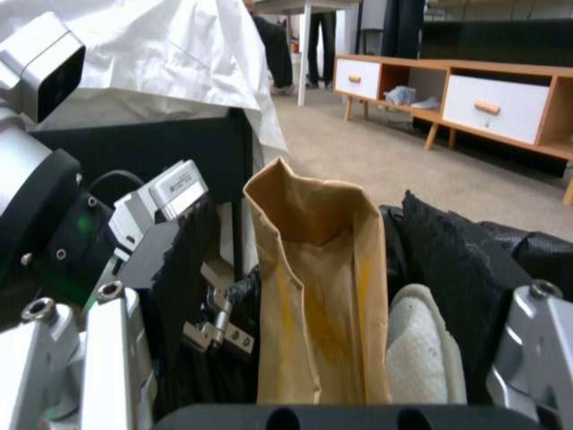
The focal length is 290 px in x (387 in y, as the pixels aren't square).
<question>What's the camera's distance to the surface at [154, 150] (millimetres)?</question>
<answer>548 mm</answer>
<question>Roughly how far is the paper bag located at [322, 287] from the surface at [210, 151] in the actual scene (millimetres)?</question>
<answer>475 mm</answer>
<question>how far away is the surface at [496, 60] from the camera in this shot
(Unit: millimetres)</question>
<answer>1599 mm</answer>
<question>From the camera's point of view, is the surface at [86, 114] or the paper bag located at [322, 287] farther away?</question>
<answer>the surface at [86, 114]</answer>
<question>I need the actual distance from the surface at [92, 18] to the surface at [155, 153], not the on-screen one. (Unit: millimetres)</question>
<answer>183 mm</answer>
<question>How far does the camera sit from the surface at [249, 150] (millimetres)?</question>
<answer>634 mm</answer>
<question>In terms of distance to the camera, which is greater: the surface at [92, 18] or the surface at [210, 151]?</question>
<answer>the surface at [210, 151]</answer>
